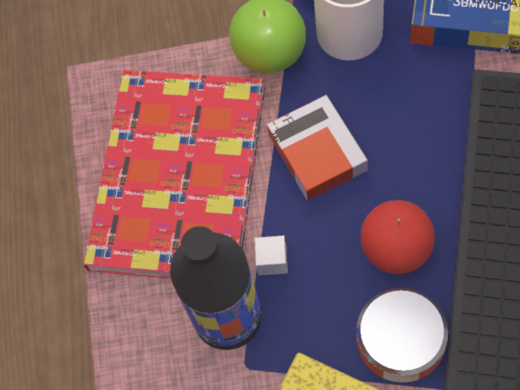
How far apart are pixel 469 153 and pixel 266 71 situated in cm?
23.0

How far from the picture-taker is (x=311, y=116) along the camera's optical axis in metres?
1.09

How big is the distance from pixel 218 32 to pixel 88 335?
28.47 inches

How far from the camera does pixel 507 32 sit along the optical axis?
1094 mm

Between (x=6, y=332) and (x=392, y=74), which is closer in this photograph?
(x=392, y=74)

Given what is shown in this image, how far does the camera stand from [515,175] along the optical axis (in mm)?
1052

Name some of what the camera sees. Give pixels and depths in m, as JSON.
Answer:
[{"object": "book", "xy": [173, 167], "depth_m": 1.086}, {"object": "bottle", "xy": [216, 288], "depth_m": 0.884}]

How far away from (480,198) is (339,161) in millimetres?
146

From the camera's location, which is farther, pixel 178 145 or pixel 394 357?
pixel 178 145

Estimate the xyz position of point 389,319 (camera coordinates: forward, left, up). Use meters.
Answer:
(0.981, -0.122, -0.117)

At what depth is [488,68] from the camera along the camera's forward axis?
112.2 cm

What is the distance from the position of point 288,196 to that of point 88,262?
0.705 feet

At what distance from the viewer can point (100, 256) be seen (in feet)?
3.45

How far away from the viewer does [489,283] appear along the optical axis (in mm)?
1005

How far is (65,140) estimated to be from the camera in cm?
220.7

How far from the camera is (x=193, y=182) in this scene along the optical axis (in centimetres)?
107.7

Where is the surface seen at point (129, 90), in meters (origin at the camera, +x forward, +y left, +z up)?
(1.129, 0.141, 0.113)

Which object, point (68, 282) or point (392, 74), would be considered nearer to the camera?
point (392, 74)
